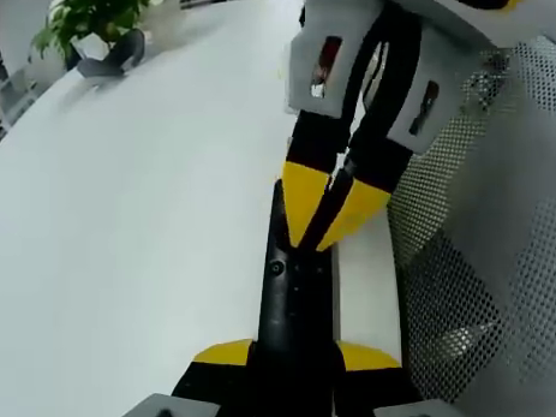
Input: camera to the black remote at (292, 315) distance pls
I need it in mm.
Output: around 132mm
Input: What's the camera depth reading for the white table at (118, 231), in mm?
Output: around 184mm
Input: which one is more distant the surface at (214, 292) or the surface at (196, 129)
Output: the surface at (196, 129)
